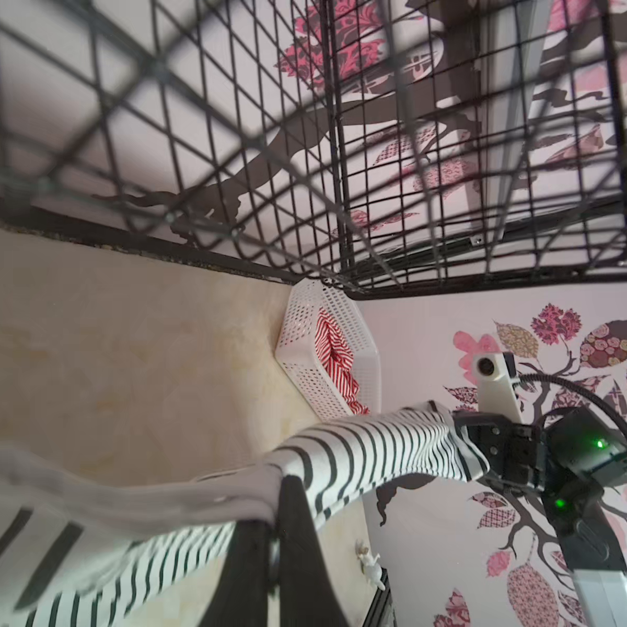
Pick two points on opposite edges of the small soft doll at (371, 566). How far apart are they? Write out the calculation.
Physical size ≈ 11.8 cm
Edges: (364, 544), (380, 589)
Size in pixels = √((380 − 364)² + (589 − 544)²) = 48 px
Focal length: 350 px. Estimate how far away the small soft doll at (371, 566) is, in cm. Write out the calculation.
Depth = focal length × physical size / size in pixels = 350 × 11.8 / 48 = 86.0 cm
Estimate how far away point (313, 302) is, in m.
0.711
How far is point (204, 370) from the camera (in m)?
0.509
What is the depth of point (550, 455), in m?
0.440
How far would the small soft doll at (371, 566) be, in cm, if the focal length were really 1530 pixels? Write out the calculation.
Depth = focal length × physical size / size in pixels = 1530 × 11.8 / 48 = 376.1 cm
